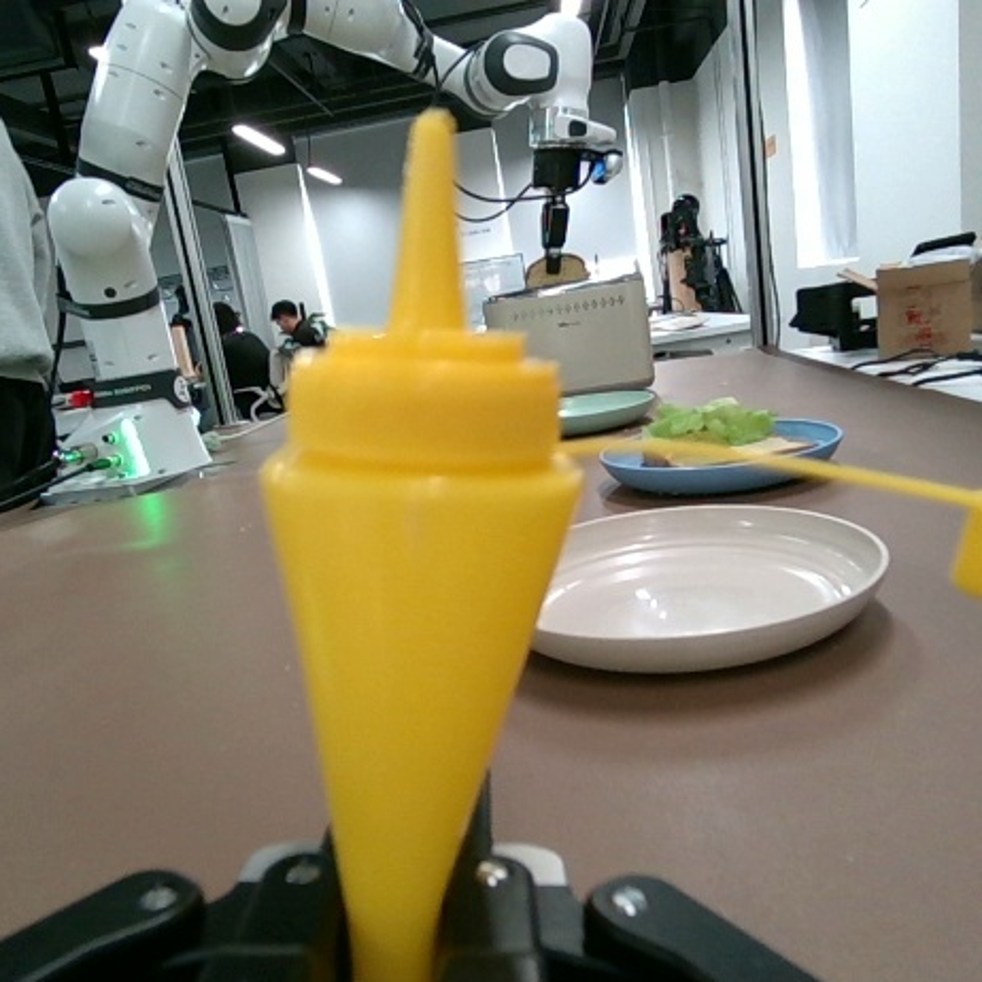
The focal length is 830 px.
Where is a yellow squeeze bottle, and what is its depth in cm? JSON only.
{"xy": [421, 494], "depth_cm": 9.4}
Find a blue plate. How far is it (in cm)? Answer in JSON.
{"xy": [710, 479], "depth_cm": 61.2}
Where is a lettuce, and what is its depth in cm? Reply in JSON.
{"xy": [723, 424], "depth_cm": 67.5}
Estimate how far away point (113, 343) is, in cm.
109.3
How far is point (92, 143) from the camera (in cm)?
104.9
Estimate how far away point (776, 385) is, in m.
1.149
